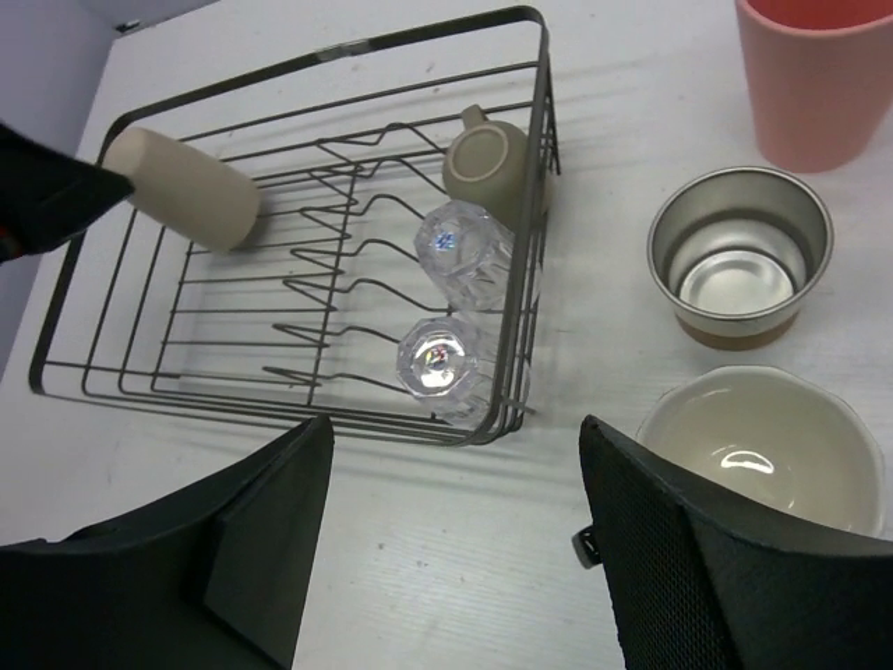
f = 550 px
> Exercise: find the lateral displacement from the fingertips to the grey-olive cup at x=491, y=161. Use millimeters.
Right 21 millimeters
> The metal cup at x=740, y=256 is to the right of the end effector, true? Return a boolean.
True
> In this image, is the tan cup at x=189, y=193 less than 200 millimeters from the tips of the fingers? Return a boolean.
False
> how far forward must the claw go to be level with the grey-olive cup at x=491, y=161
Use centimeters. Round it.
Approx. 21 centimeters
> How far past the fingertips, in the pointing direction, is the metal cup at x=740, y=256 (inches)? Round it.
Approx. 6 inches
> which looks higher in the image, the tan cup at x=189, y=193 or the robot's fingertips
The tan cup at x=189, y=193
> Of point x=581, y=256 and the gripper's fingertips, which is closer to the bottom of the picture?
The gripper's fingertips
